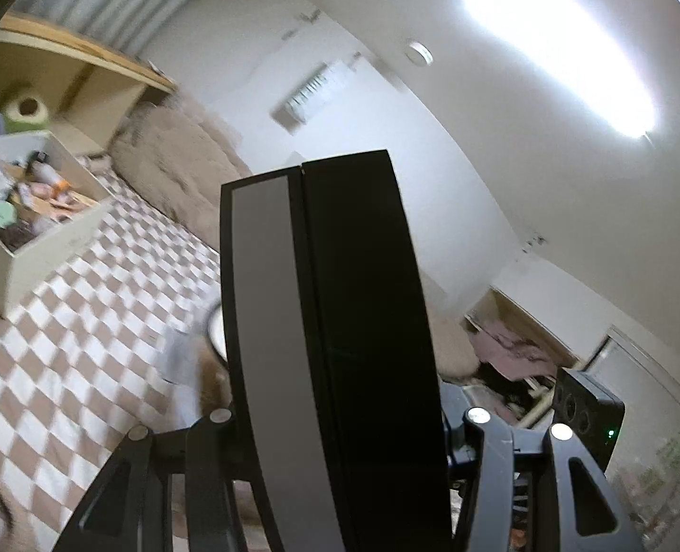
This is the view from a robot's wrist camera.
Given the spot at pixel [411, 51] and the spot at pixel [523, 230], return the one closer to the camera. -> the spot at pixel [411, 51]
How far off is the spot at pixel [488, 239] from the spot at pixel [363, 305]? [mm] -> ~1716 millimetres
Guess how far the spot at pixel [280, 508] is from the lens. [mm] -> ~59 millimetres
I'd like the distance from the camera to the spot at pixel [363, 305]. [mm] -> ~71 millimetres
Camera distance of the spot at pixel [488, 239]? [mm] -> ~1539 millimetres
